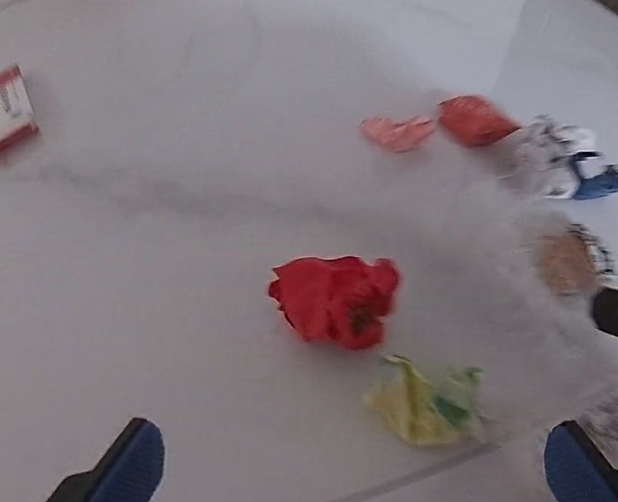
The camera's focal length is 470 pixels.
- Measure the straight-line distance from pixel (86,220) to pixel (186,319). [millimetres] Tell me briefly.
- Between pixel (86,220) and pixel (186,319), the distance is 119 millimetres.
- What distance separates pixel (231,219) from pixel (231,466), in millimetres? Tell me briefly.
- From pixel (231,219) to pixel (231,466) it is 164 millimetres.
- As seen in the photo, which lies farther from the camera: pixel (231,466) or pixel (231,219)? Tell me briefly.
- As for pixel (231,466) and pixel (231,219), the farther away is pixel (231,219).
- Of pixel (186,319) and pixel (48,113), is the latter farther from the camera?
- yes
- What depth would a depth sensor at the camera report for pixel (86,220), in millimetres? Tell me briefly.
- Pixel (86,220) sits 320 millimetres from the camera.
